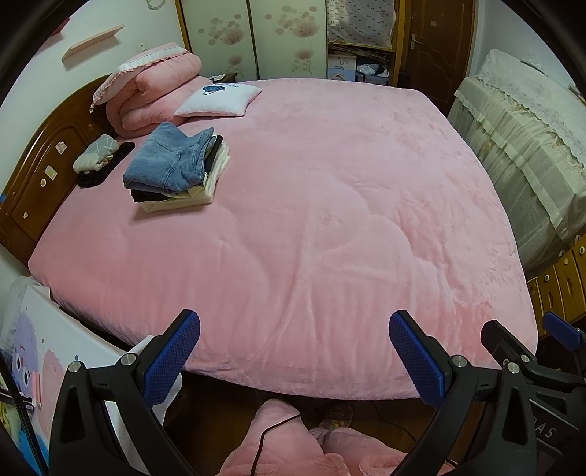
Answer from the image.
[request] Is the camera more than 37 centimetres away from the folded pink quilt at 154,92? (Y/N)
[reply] Y.
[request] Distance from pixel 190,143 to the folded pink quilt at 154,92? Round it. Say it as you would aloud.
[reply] Sixty-three centimetres.
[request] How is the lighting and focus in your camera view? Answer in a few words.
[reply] Bright, even and mostly sharp
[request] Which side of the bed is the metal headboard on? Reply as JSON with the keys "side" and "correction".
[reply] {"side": "left", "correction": "The headboard looks like glossy brown wood, not metal."}
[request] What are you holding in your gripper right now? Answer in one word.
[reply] Nothing
